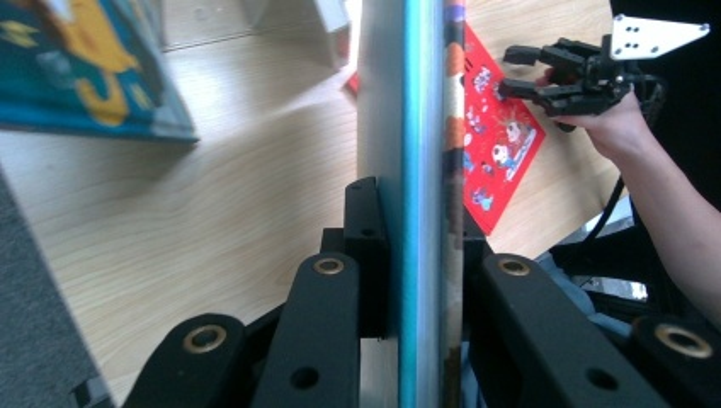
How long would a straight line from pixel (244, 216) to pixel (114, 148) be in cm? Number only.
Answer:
11.0
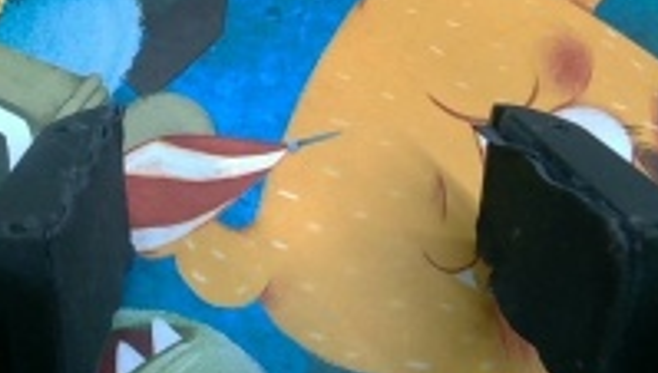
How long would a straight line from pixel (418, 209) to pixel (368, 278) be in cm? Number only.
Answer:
1.4
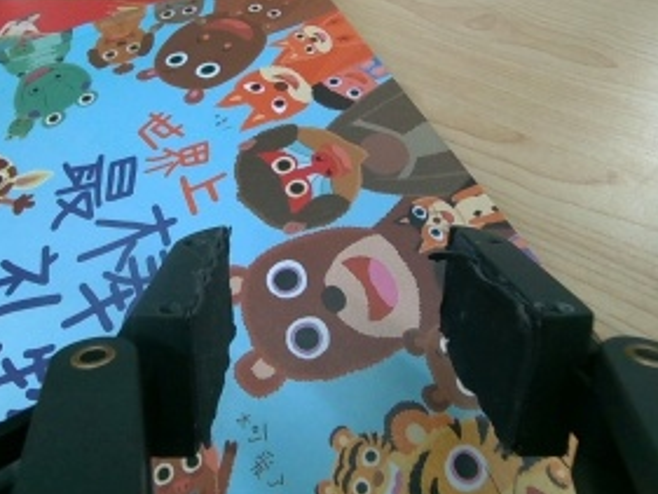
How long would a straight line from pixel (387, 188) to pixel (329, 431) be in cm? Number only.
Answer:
7.4
